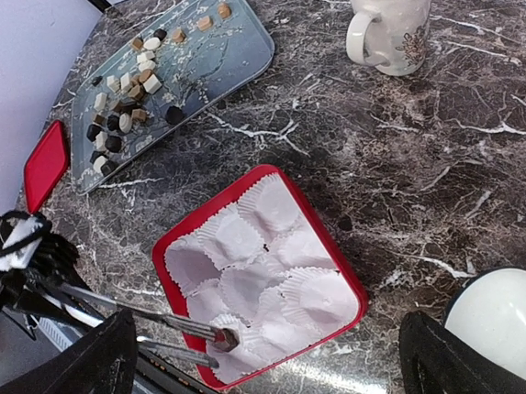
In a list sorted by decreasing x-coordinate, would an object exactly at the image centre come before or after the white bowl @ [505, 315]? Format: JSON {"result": "after"}
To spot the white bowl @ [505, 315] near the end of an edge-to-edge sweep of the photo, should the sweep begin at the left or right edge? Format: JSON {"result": "left"}
